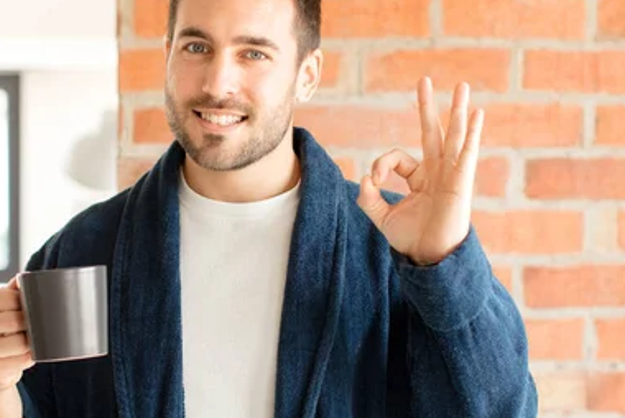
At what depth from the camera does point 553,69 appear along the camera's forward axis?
1.50 meters

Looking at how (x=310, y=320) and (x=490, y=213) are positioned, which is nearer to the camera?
(x=310, y=320)

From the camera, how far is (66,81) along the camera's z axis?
5.58 meters

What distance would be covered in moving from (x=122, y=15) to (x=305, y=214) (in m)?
0.49

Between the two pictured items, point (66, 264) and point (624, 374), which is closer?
point (66, 264)

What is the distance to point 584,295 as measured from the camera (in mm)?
1514

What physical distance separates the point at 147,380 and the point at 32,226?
4753 millimetres

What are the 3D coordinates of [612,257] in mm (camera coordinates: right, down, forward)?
(497, 80, 1520)

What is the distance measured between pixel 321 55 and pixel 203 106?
258 millimetres

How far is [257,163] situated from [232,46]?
0.17 meters

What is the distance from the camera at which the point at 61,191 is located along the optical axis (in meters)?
5.63

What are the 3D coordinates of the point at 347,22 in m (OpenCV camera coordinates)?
(0.06, -0.30, 1.46)

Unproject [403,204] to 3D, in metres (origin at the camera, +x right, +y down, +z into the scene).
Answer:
(0.10, 0.00, 1.03)

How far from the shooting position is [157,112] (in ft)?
4.74

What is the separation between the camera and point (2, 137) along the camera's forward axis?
575 centimetres

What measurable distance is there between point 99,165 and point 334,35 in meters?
3.38

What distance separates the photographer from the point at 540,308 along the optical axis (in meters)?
1.51

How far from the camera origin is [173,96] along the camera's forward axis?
3.91 ft

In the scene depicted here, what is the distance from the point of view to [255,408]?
1.17 m

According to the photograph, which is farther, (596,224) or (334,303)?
(596,224)

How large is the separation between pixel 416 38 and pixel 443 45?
4 centimetres
